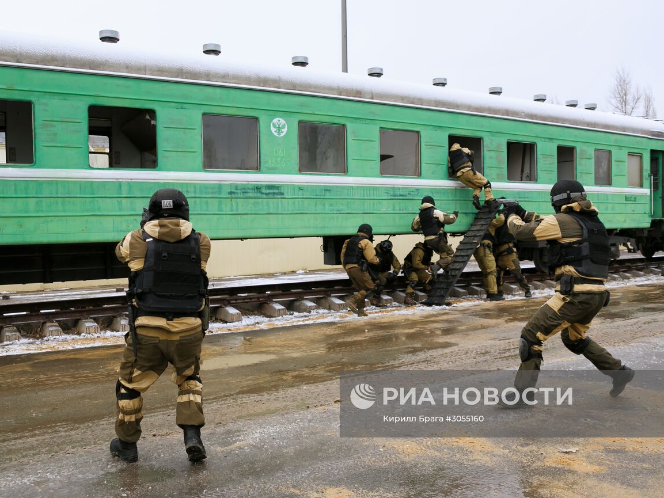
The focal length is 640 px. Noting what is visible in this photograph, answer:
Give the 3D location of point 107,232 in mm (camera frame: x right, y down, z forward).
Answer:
(-2756, -198, 7897)

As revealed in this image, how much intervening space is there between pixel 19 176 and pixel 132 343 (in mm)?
4560

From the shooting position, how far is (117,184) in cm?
793

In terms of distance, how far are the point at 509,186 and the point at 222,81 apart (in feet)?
18.0

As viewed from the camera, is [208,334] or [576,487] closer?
[576,487]

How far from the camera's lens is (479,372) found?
5.77m

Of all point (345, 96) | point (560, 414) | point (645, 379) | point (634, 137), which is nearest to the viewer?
point (560, 414)

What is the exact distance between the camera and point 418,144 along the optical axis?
1036 cm

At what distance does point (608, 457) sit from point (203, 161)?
6260 mm

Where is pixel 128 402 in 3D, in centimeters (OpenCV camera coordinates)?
(-119, 90, 378)

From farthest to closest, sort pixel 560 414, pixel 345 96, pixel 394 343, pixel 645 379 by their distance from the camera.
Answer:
pixel 345 96 > pixel 394 343 > pixel 645 379 > pixel 560 414

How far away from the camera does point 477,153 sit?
1115cm

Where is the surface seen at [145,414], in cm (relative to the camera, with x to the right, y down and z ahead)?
(-139, 123, 480)

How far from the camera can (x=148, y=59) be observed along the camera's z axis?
8.16 metres

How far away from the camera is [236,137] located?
28.7 ft

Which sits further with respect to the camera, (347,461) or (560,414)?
(560,414)

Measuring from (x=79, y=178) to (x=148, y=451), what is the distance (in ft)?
15.2

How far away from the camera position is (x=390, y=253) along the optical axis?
10302mm

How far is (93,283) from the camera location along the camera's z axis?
16.7m

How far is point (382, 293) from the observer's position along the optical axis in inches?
431

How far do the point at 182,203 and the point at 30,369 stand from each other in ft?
11.5

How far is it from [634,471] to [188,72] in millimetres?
6983

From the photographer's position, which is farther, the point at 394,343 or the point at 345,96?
the point at 345,96
